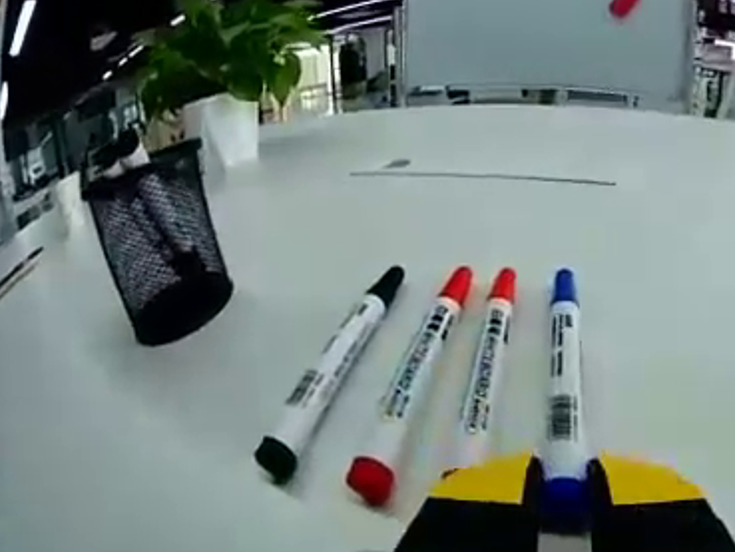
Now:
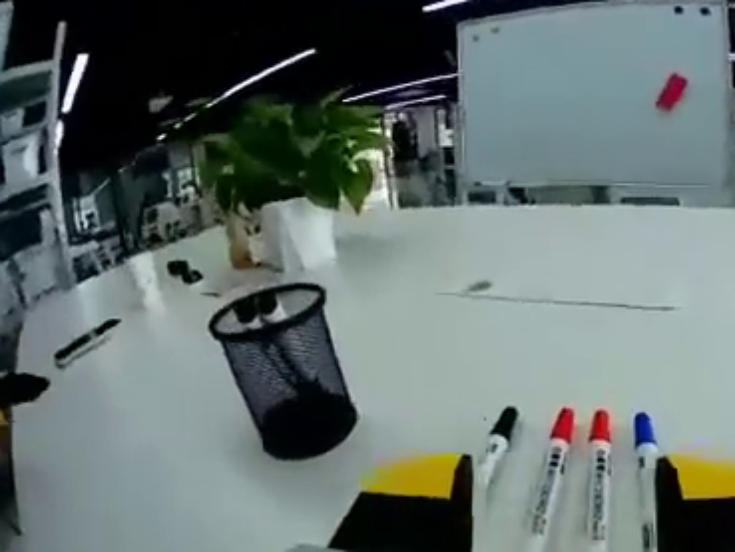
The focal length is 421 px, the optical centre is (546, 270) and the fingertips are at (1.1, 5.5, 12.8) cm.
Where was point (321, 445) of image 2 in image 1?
[192, 325]
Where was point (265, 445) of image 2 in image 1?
[138, 334]
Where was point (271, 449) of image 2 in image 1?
[143, 337]
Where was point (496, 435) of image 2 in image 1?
[372, 295]
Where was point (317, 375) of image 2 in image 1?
[195, 250]
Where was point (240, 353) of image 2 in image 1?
[108, 221]
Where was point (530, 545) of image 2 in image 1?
[384, 432]
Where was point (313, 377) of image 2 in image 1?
[190, 252]
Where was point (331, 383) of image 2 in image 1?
[210, 260]
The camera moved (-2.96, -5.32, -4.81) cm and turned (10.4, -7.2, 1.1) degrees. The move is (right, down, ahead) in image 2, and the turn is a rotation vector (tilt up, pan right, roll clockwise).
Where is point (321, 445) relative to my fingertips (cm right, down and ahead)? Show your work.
In image 1: (192, 325)
Lens distortion: too large to triangulate
Depth ≈ 23.7 cm
Right of the camera ≈ -15.2 cm
Down from the camera ≈ 11.9 cm
Offset = (right, down, depth) - fingertips = (-15.2, 11.9, 23.7) - (1.1, 5.5, 12.8) = (-16.3, 6.4, 10.9) cm
Between the fingers? no
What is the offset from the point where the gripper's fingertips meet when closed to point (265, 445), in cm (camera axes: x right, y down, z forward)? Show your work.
In image 1: (138, 334)
Lens distortion: too large to triangulate
Depth ≈ 23.1 cm
Right of the camera ≈ -20.0 cm
Down from the camera ≈ 12.5 cm
Offset = (right, down, depth) - fingertips = (-20.0, 12.5, 23.1) - (1.1, 5.5, 12.8) = (-21.1, 7.0, 10.3) cm
Between the fingers? no
